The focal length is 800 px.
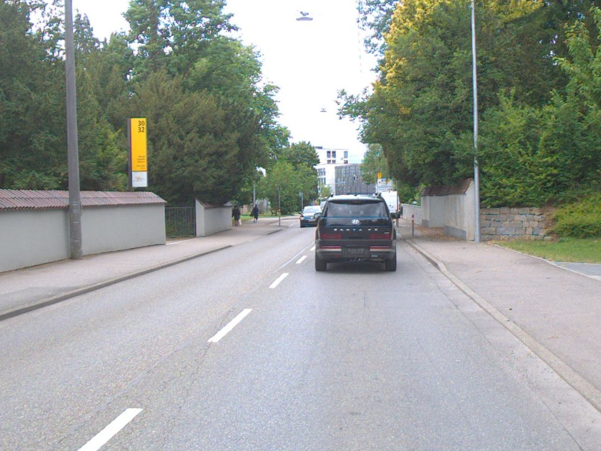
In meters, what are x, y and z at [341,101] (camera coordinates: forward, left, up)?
(35.36, -1.81, 5.26)

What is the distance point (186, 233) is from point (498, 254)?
2347 cm

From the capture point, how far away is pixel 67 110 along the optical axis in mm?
25490

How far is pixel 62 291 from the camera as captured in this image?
15.8m

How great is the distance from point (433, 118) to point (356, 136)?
23.9ft

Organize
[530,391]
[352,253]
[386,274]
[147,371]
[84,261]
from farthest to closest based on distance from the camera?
[84,261]
[386,274]
[352,253]
[147,371]
[530,391]

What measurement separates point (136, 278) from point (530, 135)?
1543cm

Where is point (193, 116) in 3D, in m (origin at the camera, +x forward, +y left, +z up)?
(43.18, 5.73, 5.61)

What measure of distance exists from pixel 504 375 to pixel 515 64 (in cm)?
2766

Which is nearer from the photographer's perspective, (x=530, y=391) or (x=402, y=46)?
(x=530, y=391)

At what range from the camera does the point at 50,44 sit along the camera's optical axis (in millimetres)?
25861

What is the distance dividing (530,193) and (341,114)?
422 inches

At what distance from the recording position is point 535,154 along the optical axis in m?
27.8

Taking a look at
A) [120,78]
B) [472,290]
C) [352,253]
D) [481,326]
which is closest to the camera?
[481,326]

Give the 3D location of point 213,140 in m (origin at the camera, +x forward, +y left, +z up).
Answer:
(46.97, 5.08, 4.71)

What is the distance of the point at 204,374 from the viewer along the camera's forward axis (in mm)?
7406

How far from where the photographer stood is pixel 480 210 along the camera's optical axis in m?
28.8

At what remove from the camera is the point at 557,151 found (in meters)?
27.0

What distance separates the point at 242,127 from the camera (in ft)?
152

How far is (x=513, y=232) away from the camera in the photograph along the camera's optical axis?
27.8 m

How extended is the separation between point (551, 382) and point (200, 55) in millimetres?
47248

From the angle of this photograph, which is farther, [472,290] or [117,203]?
[117,203]
